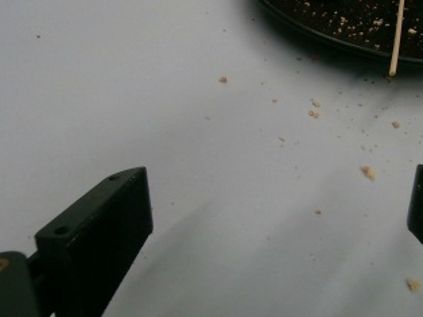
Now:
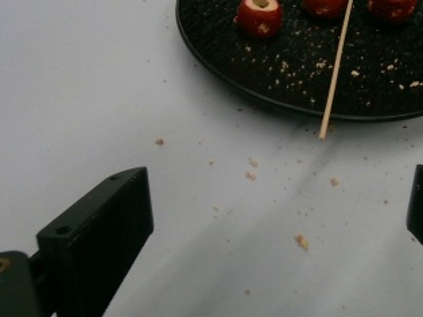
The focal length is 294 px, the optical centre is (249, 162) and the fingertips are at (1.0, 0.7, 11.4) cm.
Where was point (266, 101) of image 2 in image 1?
[333, 42]
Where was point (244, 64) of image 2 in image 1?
[306, 14]
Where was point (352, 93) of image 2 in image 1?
[412, 45]
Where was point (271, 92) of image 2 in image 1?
[336, 36]
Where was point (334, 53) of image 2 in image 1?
[390, 13]
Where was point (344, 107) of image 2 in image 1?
[408, 53]
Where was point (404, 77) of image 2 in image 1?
out of view
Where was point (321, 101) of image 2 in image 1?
[385, 47]
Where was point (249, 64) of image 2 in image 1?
[310, 15]
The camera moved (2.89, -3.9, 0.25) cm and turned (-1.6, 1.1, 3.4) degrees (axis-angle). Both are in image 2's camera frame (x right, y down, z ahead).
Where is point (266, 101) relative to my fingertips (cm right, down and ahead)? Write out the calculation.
In image 1: (333, 42)
Lens distortion: small
With the camera's turn undone = (333, 42) rotated by (1.6, -1.1, -3.4) degrees = (320, 28)
Disparity in y = 28 − 101 = -73 px
Pixels from centre = 28 − 162 = -134 px
Depth = (focal length × move down − pixels from centre × move ahead) / disparity = (294 × (-3.9) − (-134) × 0.25) / (-73) = (-1146.6 − (-33.5)) / (-73) = -1113.1 / (-73) = 15.2 cm
Right of the camera = (x − centre x) × depth / focal length = (266 − 249) × 15.2 / 294 = 0.9 cm
Down from the camera = (y − centre y) × depth / focal length = (101 − 162) × 15.2 / 294 = -3.2 cm
Offset = (right, down, depth) − fingertips = (0.9, -3.2, 15.2) − (1.0, 0.7, 11.4) = (-0.1, -3.9, 3.8) cm
Would the fingertips close on that exact spot? no
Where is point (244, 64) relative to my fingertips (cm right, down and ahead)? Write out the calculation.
In image 1: (306, 14)
Lens distortion: small
With the camera's turn undone = (306, 14) rotated by (1.6, -1.1, -3.4) degrees = (292, 1)
Disparity in y = 1 − 64 = -63 px
Pixels from centre = 1 − 162 = -161 px
Depth = (focal length × move down − pixels from centre × move ahead) / disparity = (294 × (-3.9) − (-161) × 0.25) / (-63) = (-1146.6 − (-40.25)) / (-63) = -1106.35 / (-63) = 17.6 cm
Right of the camera = (x − centre x) × depth / focal length = (244 − 249) × 17.6 / 294 = -0.3 cm
Down from the camera = (y − centre y) × depth / focal length = (64 − 162) × 17.6 / 294 = -5.9 cm
Offset = (right, down, depth) − fingertips = (-0.3, -5.9, 17.6) − (1.0, 0.7, 11.4) = (-1.3, -6.6, 6.2) cm
Would the fingertips close on that exact spot? no
